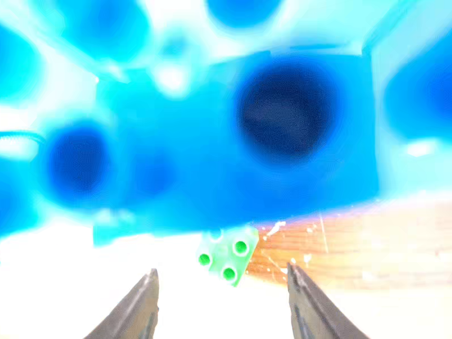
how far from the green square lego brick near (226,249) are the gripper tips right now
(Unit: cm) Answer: 1.8
